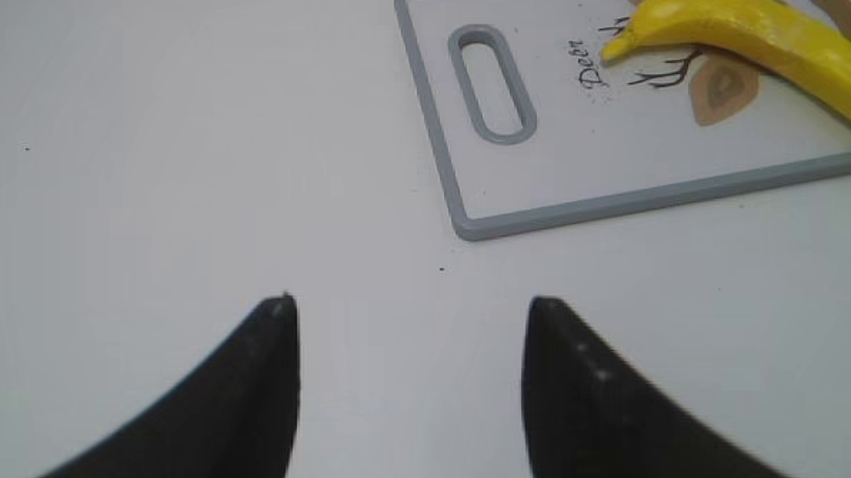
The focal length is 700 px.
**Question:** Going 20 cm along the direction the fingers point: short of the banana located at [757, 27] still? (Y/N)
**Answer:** Y

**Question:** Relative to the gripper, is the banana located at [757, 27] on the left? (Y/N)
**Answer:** N

